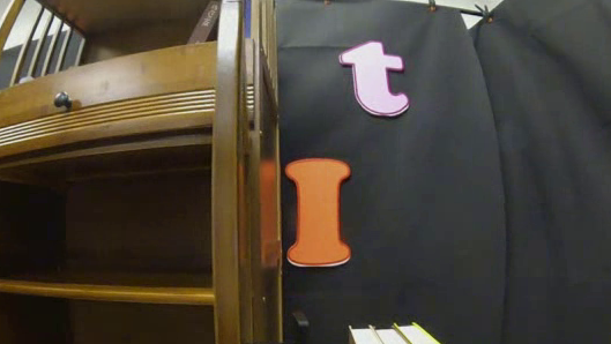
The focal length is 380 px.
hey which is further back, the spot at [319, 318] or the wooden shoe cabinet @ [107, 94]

spot at [319, 318]

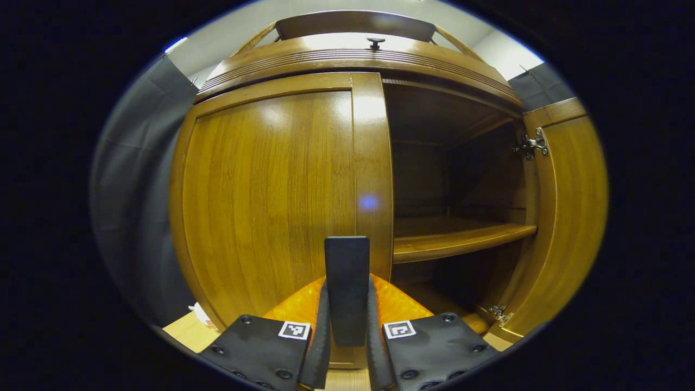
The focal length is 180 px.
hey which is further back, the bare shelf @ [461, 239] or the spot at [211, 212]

bare shelf @ [461, 239]

